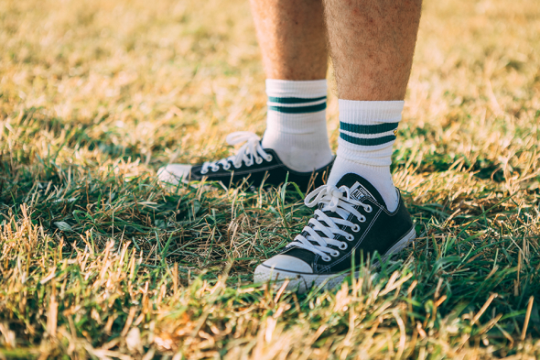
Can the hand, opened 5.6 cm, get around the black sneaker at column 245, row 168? No
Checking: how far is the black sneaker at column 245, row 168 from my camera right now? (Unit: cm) Approx. 99.2 cm
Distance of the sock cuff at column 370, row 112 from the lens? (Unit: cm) Approx. 77.6 cm
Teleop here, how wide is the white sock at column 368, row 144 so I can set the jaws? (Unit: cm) Approx. 8.2 cm
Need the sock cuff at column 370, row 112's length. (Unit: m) Approx. 0.089 m
